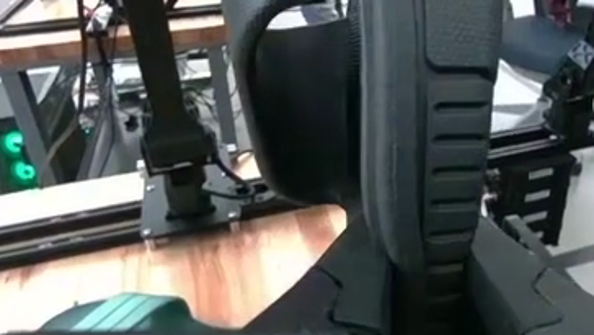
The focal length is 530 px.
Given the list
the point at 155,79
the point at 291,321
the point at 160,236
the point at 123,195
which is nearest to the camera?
the point at 291,321

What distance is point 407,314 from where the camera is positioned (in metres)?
0.083

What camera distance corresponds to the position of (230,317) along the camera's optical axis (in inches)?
24.16

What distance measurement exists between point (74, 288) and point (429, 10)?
2.279 feet

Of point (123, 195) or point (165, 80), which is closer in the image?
point (165, 80)

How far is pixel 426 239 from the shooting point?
3.10 inches

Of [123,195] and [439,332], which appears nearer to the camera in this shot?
[439,332]

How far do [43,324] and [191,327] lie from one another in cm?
19.3

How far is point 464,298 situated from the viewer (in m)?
0.083

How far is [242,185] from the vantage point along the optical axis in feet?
2.532

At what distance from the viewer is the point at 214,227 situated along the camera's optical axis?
74.5 centimetres

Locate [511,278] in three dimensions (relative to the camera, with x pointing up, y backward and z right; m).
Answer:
(-0.015, -0.070, 0.029)

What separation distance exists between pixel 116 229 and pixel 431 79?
0.745 m

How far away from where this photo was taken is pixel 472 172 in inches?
3.02

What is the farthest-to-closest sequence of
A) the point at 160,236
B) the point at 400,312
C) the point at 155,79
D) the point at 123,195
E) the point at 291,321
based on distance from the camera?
1. the point at 123,195
2. the point at 160,236
3. the point at 155,79
4. the point at 400,312
5. the point at 291,321

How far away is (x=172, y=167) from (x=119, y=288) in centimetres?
15.6

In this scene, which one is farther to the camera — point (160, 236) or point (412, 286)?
point (160, 236)

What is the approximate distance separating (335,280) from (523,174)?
2.789 feet

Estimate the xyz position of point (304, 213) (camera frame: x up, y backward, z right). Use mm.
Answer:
(-65, -776, 13)

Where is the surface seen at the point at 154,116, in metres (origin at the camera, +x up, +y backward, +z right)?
(0.062, -0.669, -0.170)

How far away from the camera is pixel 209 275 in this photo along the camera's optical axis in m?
0.681

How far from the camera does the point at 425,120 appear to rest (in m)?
0.074

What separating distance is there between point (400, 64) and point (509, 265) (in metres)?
0.033
